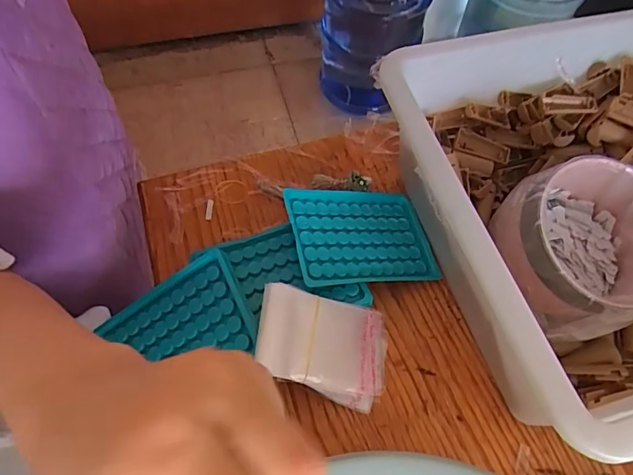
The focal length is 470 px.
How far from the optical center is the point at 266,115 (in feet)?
3.967

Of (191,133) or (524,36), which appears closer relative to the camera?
(524,36)

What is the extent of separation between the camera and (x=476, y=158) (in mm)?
414

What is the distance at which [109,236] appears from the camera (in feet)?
1.386

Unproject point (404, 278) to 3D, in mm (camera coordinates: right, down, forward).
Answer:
(76, 36, 406)

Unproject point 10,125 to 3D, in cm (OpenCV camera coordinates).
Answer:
(-19.7, -7.2, 30.9)

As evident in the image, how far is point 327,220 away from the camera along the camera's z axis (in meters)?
0.411

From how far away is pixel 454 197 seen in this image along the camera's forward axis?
0.305 m

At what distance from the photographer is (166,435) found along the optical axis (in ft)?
0.384

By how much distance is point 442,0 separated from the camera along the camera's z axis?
1.120m

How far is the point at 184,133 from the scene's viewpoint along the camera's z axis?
1205 millimetres

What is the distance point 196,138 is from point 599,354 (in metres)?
1.058

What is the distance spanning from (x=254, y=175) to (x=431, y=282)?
19.8cm

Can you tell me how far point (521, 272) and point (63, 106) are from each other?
0.368 m

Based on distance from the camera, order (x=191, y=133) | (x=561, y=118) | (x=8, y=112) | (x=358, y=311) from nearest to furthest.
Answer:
(x=8, y=112) < (x=358, y=311) < (x=561, y=118) < (x=191, y=133)

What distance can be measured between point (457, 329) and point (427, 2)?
0.779 metres

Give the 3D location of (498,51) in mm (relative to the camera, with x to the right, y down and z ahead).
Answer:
(156, -159, 400)

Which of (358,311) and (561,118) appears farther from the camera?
(561,118)

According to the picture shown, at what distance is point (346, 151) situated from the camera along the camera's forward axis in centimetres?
48.8

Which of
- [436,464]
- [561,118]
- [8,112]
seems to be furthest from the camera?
[561,118]

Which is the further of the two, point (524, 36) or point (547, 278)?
point (524, 36)

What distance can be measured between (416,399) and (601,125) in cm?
28.7

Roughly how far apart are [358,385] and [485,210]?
0.614ft
